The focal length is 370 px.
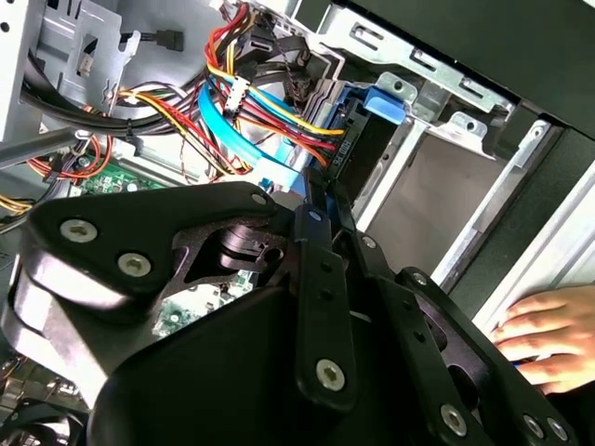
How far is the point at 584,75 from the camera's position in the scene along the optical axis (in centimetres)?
13.4

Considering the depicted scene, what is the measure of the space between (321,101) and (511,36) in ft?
0.309

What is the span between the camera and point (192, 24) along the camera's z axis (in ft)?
0.905

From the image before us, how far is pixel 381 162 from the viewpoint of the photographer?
0.543ft

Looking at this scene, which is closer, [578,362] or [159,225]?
[159,225]

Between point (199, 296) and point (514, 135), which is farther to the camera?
point (199, 296)

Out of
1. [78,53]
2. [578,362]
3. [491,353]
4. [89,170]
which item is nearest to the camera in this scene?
[491,353]

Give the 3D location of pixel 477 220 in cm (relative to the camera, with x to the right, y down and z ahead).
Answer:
(8.0, 0.0, 16.2)

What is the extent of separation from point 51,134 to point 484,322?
427 mm

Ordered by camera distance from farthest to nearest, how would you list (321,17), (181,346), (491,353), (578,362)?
1. (578,362)
2. (321,17)
3. (491,353)
4. (181,346)

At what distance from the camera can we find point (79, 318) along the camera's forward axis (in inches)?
2.65

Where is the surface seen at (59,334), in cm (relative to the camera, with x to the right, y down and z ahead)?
(-4.5, 2.2, 6.9)

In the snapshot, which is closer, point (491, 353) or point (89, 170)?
point (491, 353)

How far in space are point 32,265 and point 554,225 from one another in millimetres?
411

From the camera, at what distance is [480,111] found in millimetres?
149

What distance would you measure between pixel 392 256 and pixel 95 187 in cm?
24.7

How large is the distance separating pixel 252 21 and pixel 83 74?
0.424 feet

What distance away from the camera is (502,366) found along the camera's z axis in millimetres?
94

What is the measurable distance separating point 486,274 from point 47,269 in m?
0.163

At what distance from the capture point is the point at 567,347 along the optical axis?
13.47 inches

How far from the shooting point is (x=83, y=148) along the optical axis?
278 mm

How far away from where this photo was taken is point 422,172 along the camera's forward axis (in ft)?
0.903

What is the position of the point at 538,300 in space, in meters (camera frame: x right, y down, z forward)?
(0.243, 0.080, 0.365)
